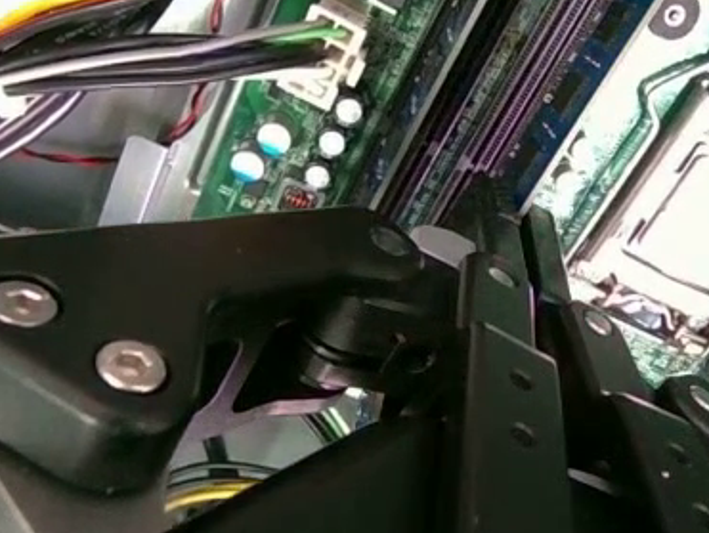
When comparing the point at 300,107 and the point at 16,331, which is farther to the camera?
the point at 300,107

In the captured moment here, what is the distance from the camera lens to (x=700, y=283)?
0.192 metres

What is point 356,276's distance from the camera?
10.8 centimetres

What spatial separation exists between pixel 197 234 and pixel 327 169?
0.081 m

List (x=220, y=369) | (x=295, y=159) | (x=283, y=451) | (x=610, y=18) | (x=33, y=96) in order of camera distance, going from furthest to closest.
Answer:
(x=283, y=451) → (x=295, y=159) → (x=610, y=18) → (x=33, y=96) → (x=220, y=369)

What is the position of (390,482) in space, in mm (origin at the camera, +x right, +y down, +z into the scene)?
(4, 23, 82)

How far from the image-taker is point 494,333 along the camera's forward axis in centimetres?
10.2

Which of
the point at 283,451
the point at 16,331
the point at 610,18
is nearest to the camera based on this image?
the point at 16,331

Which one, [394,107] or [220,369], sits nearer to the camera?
[220,369]

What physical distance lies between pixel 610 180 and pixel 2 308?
145 mm

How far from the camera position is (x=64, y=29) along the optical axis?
0.417 feet

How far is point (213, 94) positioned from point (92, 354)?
125 mm

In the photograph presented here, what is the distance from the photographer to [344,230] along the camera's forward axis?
0.114 m

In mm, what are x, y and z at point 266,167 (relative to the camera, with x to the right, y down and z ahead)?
(-21, -24, 185)

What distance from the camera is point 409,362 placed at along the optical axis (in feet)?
0.368

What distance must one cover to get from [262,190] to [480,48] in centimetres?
6.4

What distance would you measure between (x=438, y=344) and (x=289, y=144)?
0.284ft

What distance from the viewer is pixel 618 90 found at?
173mm

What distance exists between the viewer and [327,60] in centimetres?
15.3

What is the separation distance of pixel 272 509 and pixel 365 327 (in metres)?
0.042

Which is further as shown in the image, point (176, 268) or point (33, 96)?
point (33, 96)

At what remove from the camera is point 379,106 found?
17.3 centimetres

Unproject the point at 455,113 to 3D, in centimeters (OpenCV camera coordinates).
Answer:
(2.4, -3.5, 17.5)
